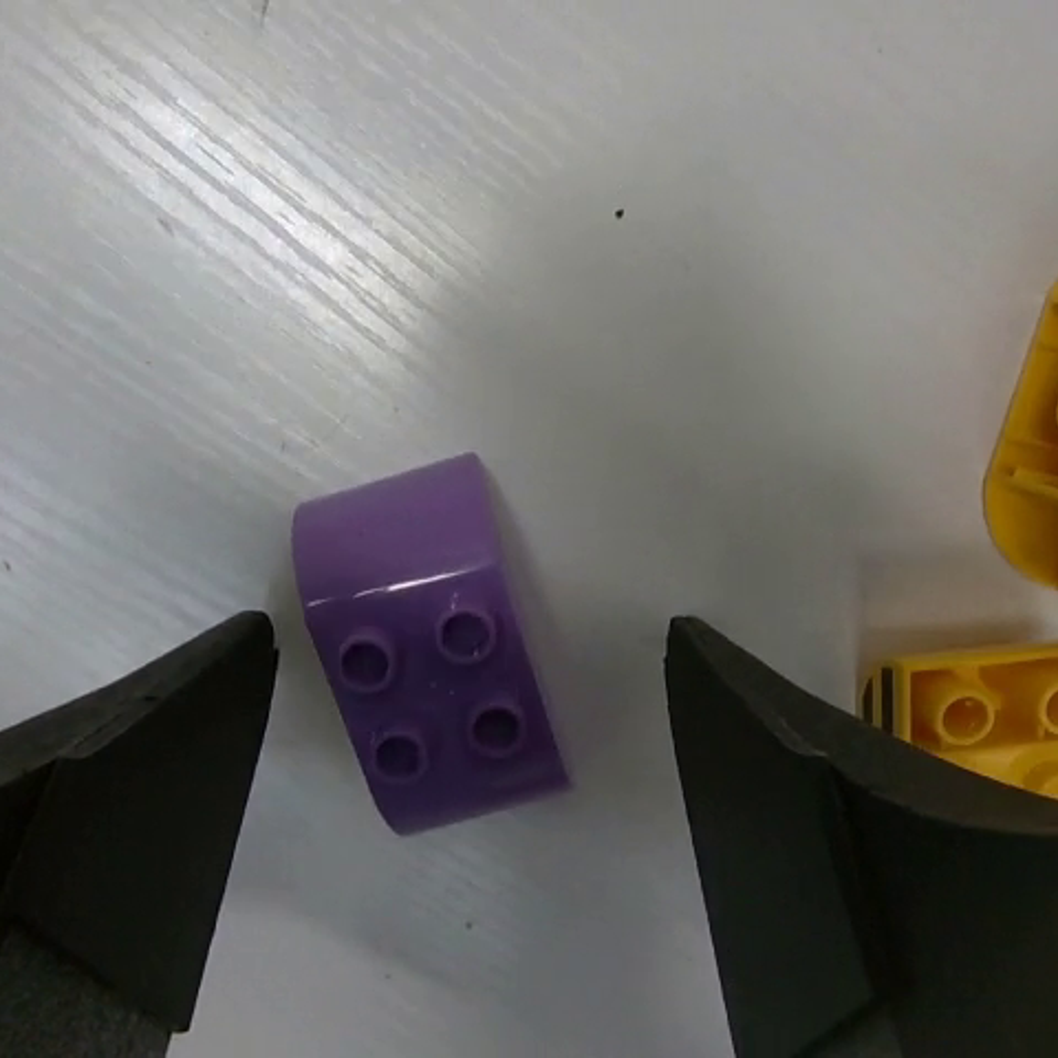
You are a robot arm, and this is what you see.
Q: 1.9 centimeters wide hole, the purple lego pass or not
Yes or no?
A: no
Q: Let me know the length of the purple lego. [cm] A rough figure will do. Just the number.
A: 6
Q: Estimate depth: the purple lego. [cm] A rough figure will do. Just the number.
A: 13
